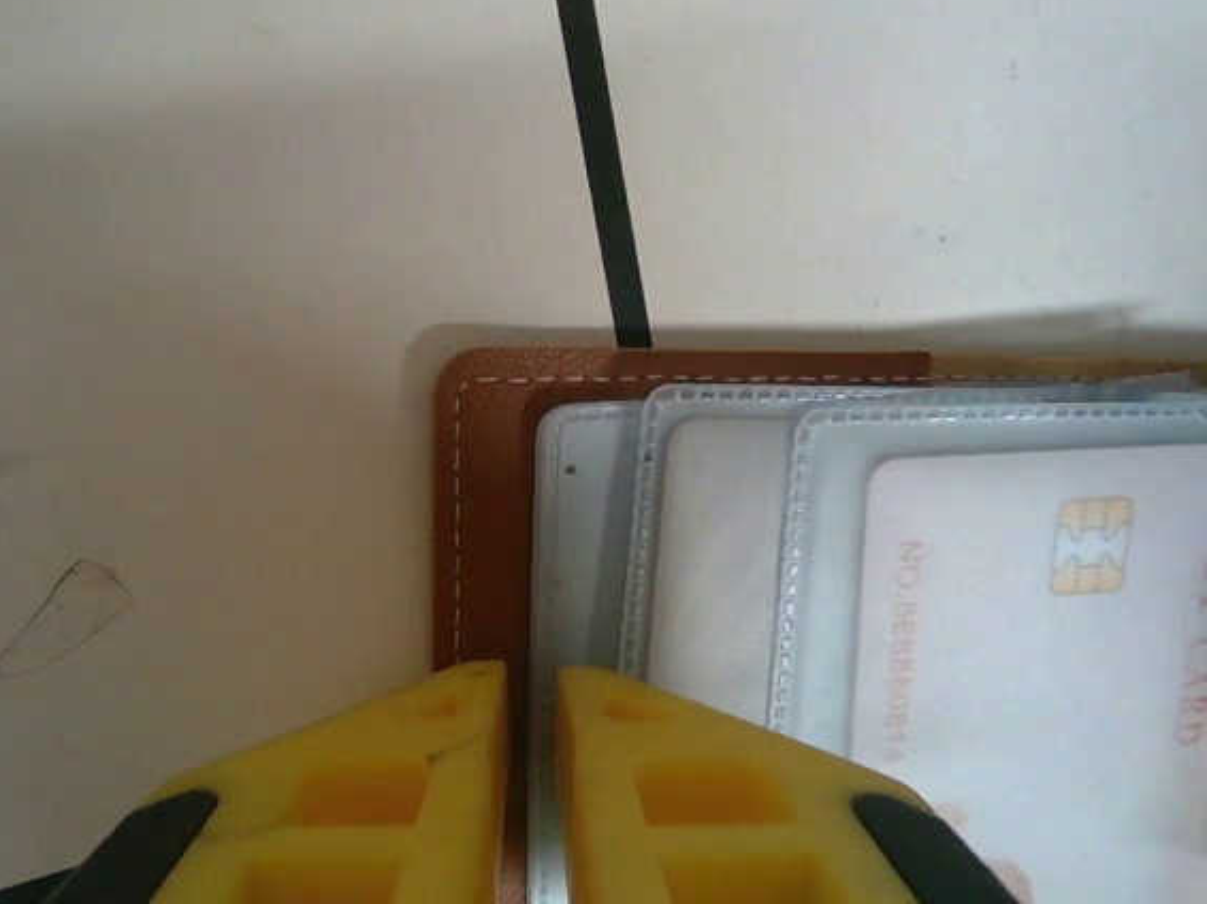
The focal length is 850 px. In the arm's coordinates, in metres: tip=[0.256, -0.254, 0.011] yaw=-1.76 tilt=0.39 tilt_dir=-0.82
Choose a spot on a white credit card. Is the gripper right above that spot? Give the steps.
White credit card: at (1028, 691)
Going straight down, the gripper lands at: (533, 704)
Offset right in the picture: about 0.056 m
Offset up in the picture: about -0.001 m
Picture right, in the arm's axes = (cos(yaw), sin(yaw)) = (cos(-1.76), sin(-1.76)) = (-0.188, -0.982)
Picture up, in the arm's axes = (-sin(yaw), cos(yaw)) = (0.982, -0.188)
Move = offset right * picture right + offset up * picture up = 0.056 * (-0.188, -0.982) + (-0.001) * (0.982, -0.188) = (-0.012, -0.055) m
Target = tip + move = (0.256, -0.254) + (-0.012, -0.055) = (0.244, -0.309) m
Distance to move = sqrt((-0.012)^2 + (-0.055)^2) = 0.056 m
Lined up (within 0.02 m)? 0.056 >= 0.02, so no
